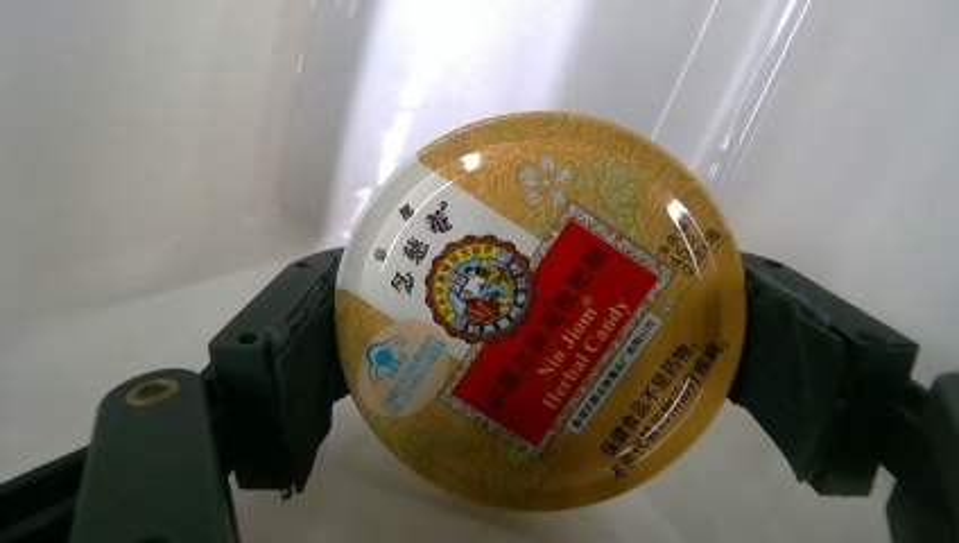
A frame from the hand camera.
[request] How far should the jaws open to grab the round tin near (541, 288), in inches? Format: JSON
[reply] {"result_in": 2.7}
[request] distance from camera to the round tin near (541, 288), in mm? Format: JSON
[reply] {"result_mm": 80}
